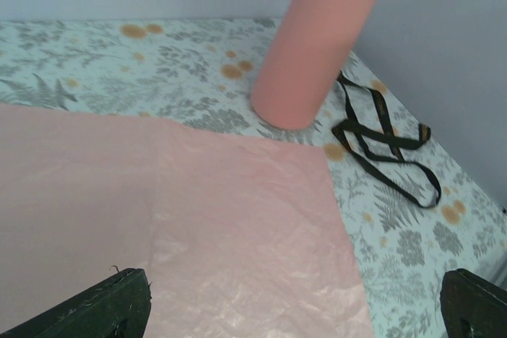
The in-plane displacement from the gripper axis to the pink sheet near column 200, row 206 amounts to 121 millimetres left and 137 millimetres down.
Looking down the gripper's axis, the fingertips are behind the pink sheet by 273 millimetres.
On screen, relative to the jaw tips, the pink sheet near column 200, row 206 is higher.
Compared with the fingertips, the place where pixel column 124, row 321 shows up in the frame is lower.
